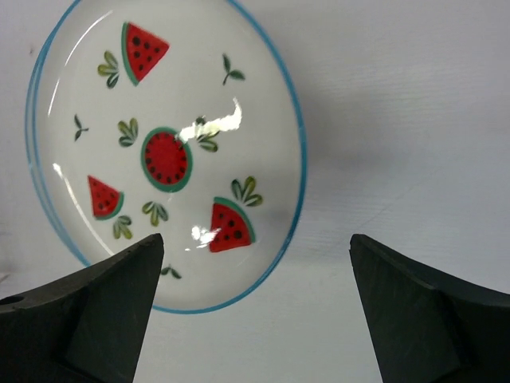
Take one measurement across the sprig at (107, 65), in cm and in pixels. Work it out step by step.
Real size: about 2.4 cm
Edge pixels: (107, 51), (107, 87)
Size in the image = 87 - 51 = 36 px
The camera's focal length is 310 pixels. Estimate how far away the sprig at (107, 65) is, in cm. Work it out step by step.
Depth = focal length * real size / size in the image = 310 * 2.4 / 36 = 20.7 cm
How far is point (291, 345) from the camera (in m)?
0.311
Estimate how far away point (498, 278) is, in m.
0.245
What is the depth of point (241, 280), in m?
0.212
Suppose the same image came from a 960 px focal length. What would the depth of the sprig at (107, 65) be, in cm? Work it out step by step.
Depth = focal length * real size / size in the image = 960 * 2.4 / 36 = 64.0 cm
